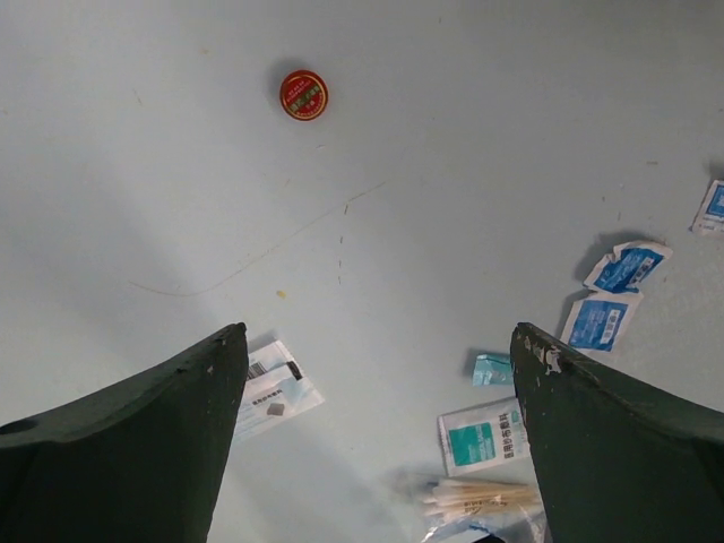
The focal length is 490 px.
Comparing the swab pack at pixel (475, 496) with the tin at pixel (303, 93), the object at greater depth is the swab pack.
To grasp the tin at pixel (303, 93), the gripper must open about 2.6 cm.
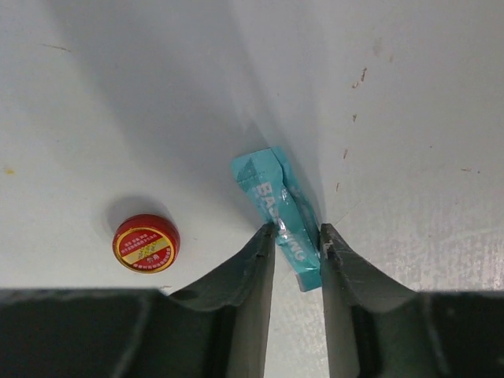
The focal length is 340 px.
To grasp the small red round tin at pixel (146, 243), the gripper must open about 2.6 cm.
